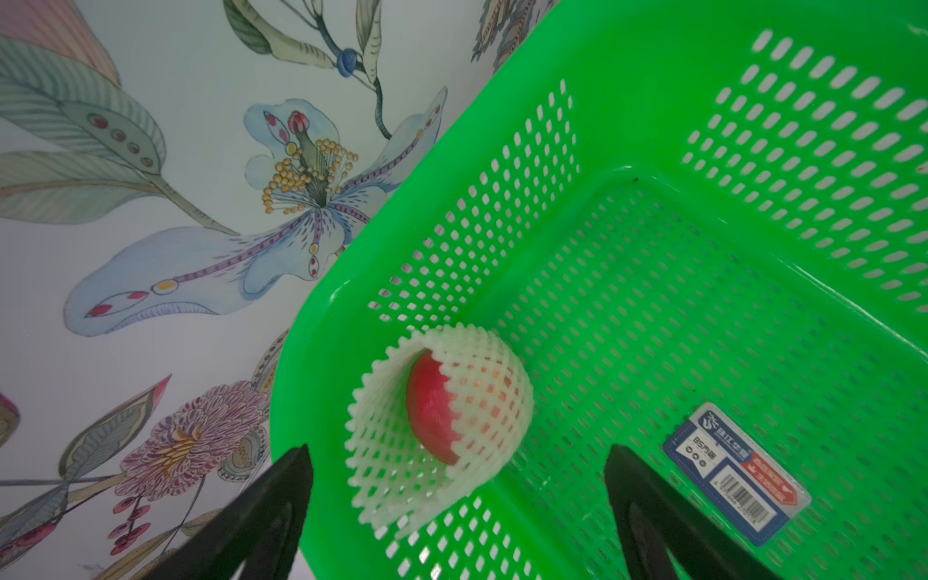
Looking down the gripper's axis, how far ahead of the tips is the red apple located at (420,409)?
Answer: 5 centimetres from the fingertips.
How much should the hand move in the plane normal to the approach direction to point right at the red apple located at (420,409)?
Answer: You'd move 2 centimetres to the left and 3 centimetres down.
